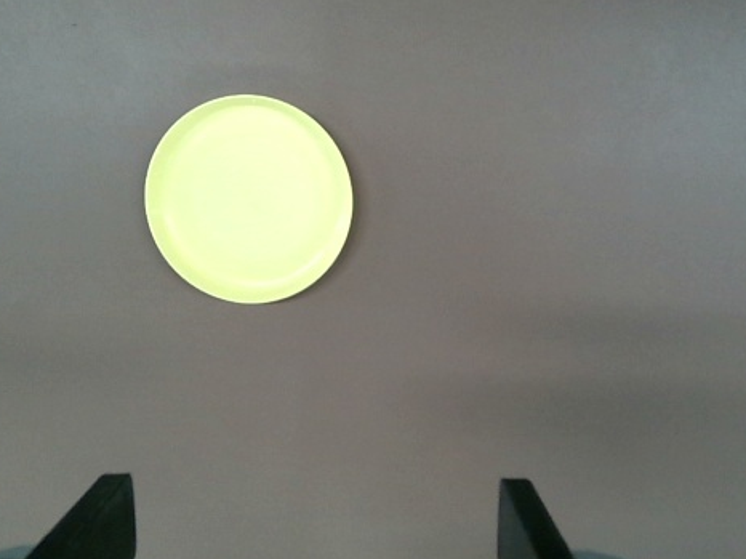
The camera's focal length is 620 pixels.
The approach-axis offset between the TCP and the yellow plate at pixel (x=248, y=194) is 41 cm.
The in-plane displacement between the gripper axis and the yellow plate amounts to 9 cm left and 8 cm up.
